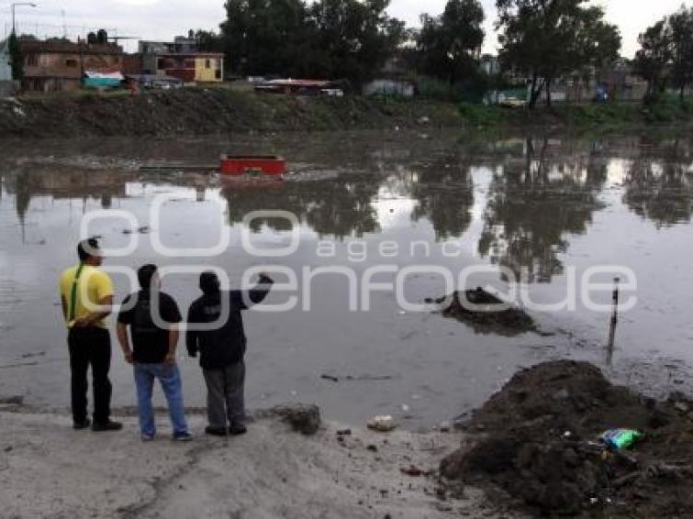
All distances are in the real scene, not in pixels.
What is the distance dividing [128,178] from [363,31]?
159ft

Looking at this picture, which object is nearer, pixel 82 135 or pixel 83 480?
pixel 83 480

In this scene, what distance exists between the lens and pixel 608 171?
38.7m

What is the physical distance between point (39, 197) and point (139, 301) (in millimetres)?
20345

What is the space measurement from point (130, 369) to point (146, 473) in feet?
13.3

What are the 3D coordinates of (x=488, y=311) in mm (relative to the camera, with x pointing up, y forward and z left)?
(-841, 12755, -2308)

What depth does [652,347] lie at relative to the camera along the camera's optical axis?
11571 millimetres

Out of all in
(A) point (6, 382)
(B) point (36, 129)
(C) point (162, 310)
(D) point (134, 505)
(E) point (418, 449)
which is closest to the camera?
(D) point (134, 505)

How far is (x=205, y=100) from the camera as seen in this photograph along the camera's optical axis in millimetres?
57817

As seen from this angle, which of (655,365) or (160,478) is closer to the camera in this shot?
(160,478)

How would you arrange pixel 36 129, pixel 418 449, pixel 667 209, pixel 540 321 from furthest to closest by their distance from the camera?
pixel 36 129 > pixel 667 209 > pixel 540 321 > pixel 418 449

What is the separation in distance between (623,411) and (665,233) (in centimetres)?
1463

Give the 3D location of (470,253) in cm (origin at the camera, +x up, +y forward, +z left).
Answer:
(14, 1784, -281)

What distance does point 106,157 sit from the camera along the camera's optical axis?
37369 mm

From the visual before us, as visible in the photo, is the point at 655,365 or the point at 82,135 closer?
the point at 655,365

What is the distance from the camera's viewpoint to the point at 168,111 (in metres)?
54.8

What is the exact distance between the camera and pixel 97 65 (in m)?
64.6

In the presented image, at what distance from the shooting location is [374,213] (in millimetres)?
23493

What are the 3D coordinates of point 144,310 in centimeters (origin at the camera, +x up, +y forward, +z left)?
(-42, 652, 168)

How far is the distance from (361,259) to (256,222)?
17.4ft

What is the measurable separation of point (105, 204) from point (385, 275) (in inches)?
475

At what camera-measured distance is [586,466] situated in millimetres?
6502

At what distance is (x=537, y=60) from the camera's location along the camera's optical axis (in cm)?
7804
